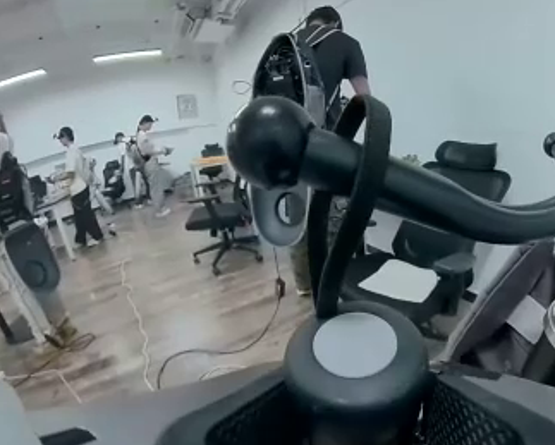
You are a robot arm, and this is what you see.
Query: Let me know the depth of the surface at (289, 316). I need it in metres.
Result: approx. 1.644m
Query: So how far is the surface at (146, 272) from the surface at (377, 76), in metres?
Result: approx. 2.678m
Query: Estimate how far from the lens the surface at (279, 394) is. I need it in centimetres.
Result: approx. 7.4cm
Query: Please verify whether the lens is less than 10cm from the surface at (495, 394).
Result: yes
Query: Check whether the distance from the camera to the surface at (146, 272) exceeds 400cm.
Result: no
